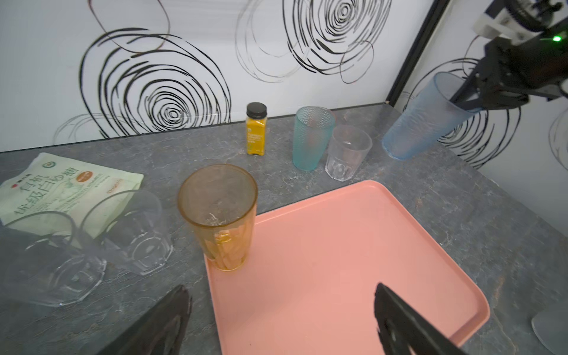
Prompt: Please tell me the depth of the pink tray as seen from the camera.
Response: 31cm

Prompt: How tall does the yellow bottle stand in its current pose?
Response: 11cm

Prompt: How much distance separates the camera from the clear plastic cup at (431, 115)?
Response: 32cm

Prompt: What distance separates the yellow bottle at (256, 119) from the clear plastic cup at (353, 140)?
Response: 22cm

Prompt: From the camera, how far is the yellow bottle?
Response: 41cm

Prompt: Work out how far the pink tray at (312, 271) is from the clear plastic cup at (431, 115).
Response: 30cm

